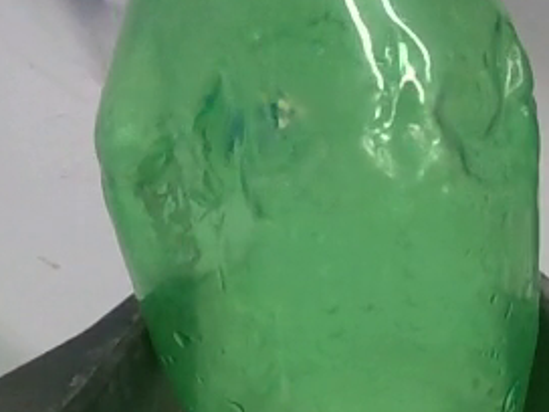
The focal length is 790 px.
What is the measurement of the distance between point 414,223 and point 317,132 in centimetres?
1.7

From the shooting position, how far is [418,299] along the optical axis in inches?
3.97

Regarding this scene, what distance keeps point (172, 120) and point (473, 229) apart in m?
0.040

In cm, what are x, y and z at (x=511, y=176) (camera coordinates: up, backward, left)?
(0.4, -10.2, -3.2)

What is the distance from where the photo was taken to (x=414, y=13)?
3.64 inches

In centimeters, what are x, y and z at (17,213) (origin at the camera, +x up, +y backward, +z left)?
(-0.3, -35.9, 11.1)

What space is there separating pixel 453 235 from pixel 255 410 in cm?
3.8

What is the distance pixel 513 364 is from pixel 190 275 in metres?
0.049

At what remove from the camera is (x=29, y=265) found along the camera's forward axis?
13.93 inches

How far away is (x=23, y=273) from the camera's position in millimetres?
353

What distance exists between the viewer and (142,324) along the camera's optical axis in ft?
0.383

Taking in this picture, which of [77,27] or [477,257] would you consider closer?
[477,257]

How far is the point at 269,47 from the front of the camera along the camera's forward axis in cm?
9.1

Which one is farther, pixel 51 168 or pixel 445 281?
pixel 51 168

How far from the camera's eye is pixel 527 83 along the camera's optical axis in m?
0.105

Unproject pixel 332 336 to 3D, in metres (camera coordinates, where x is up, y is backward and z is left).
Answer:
(-0.017, -0.103, -0.008)

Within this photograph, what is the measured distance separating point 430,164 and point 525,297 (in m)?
0.032

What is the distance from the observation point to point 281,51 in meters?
0.091

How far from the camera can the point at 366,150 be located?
9.2cm
